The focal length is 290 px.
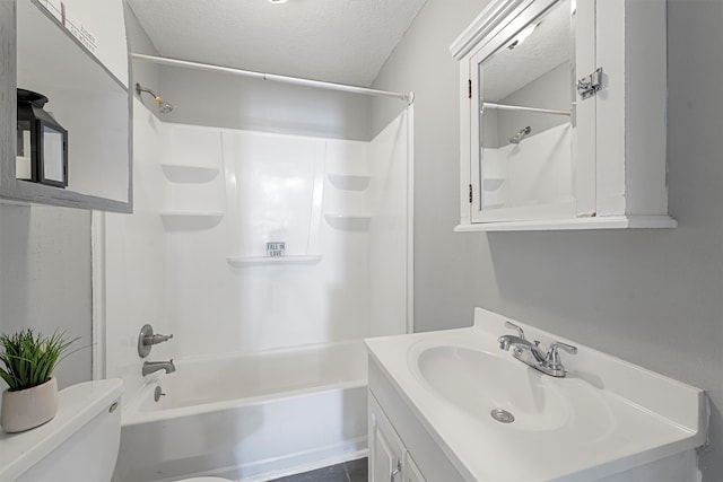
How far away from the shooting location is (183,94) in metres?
2.09

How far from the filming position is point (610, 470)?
0.48m

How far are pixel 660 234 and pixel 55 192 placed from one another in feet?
4.66

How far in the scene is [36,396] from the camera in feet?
2.35

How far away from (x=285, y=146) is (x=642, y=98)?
83.8 inches

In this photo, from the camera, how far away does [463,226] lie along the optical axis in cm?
104

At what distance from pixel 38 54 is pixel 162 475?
172cm

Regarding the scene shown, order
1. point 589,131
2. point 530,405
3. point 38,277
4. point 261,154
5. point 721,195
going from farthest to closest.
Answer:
point 261,154
point 38,277
point 530,405
point 589,131
point 721,195

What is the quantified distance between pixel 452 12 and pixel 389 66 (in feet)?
2.48

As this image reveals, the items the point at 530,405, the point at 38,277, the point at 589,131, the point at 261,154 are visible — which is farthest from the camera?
the point at 261,154

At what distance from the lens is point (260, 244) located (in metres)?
2.27

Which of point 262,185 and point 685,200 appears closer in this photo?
point 685,200

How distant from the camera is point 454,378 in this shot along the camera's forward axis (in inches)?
36.9

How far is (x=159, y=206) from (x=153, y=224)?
0.18 meters

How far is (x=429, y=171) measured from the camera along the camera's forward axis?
153cm

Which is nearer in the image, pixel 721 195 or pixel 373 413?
pixel 721 195

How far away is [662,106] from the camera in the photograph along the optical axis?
0.60 metres

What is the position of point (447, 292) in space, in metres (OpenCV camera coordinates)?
(0.42, 0.25, 1.40)

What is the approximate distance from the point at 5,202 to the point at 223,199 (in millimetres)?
1374

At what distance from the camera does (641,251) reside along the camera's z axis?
65 cm

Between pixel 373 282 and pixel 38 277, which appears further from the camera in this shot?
pixel 373 282

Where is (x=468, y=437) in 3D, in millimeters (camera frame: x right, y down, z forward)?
(202, 371, 545)

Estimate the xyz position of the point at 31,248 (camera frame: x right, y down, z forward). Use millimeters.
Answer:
(-1064, 25, 930)
